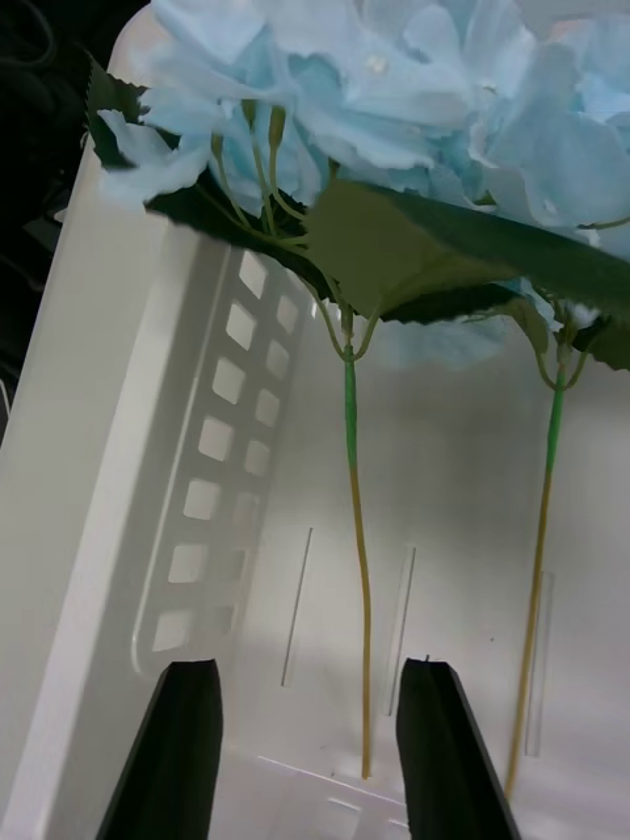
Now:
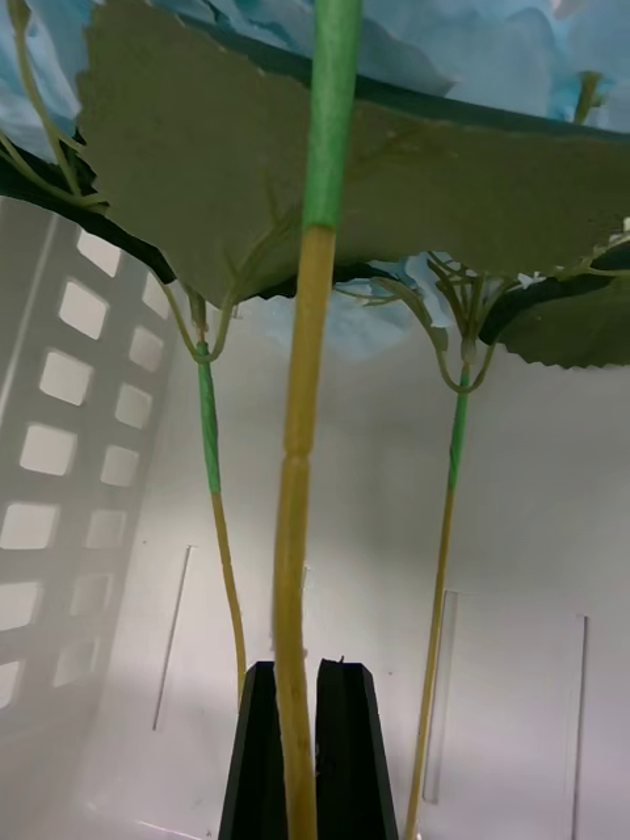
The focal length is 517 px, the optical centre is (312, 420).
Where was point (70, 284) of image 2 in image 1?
[233, 305]
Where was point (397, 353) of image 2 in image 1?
[492, 363]
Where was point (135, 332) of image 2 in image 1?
[271, 345]
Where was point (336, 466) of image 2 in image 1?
[440, 461]
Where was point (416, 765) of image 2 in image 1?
[518, 723]
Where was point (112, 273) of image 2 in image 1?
[259, 296]
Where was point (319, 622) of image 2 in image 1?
[428, 596]
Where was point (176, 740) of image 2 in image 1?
[303, 694]
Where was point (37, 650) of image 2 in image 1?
[199, 605]
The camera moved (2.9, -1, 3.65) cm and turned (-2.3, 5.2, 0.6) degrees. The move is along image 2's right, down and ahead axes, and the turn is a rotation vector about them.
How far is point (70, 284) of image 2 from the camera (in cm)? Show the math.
Match in image 1: (233, 305)
Lens distortion: small
With the camera's turn undone = (233, 305) rotated by (2.3, -5.2, -0.6) degrees = (182, 282)
Shift in x = 182 - 70 = 112 px
Pixels from centre = 182 - 312 = -130 px
Depth = (focal length * move right - pixels from centre * move ahead) / shift = (517 * 2.9 - (-130) * 3.65) / 112 = (1499.3 - (-474.5)) / 112 = 1973.8 / 112 = 17.6 cm
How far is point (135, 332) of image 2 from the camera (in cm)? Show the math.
Match in image 1: (271, 345)
Lens distortion: small
With the camera's turn undone = (271, 345) rotated by (2.3, -5.2, -0.6) degrees = (222, 323)
Shift in x = 222 - 135 = 87 px
Pixels from centre = 222 - 312 = -90 px
Depth = (focal length * move right - pixels from centre * move ahead) / shift = (517 * 2.9 - (-90) * 3.65) / 87 = (1499.3 - (-328.5)) / 87 = 1827.8 / 87 = 21.0 cm
